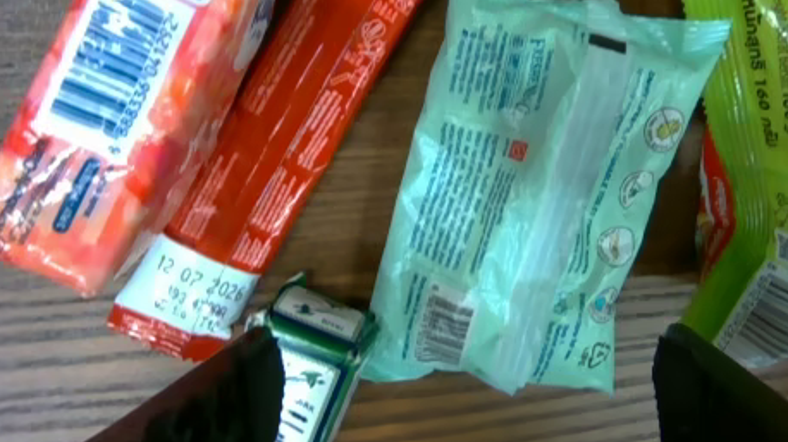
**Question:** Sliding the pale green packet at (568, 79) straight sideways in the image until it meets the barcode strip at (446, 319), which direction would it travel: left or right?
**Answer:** left

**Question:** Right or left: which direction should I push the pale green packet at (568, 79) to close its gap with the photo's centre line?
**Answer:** left

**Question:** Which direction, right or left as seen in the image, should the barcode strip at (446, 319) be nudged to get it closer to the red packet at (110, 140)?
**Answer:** left

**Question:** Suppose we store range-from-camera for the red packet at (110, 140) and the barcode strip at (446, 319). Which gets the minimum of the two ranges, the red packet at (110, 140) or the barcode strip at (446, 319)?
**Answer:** the red packet

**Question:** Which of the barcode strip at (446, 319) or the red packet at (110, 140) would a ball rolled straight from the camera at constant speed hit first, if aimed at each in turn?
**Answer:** the red packet

